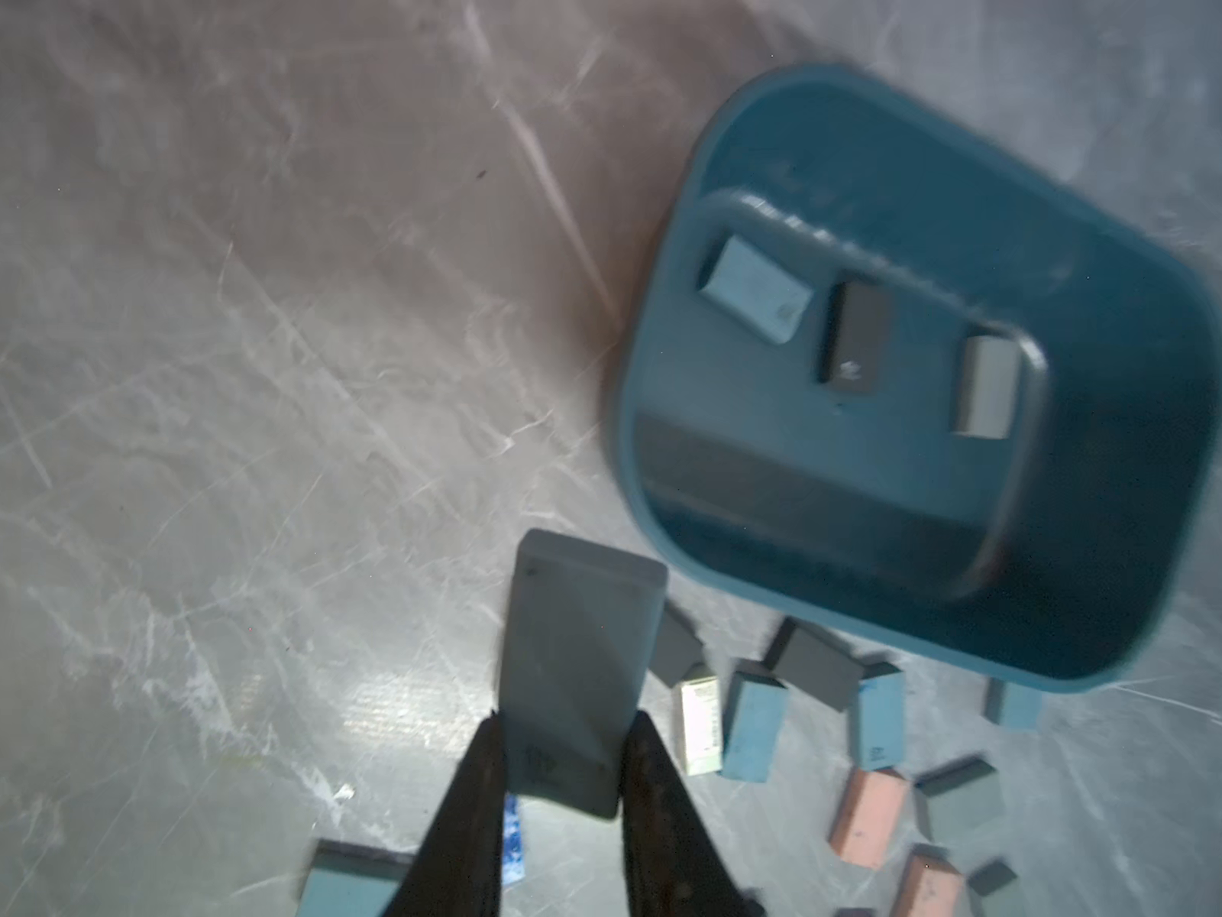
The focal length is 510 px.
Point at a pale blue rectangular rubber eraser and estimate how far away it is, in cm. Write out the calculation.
Position in the image: (748, 284)
Endpoints: (716, 262), (800, 322)
Size in the image = sqrt((800 - 716)**2 + (322 - 262)**2) = 103 px
Real size ~ 4.5 cm
Distance = focal length * real size / size in the image = 510 * 4.5 / 103 = 22.3 cm
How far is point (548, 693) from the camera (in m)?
0.085
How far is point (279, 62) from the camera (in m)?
0.193
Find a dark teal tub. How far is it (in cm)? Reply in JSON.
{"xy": [993, 555], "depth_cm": 26.0}
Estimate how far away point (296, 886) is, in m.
0.214
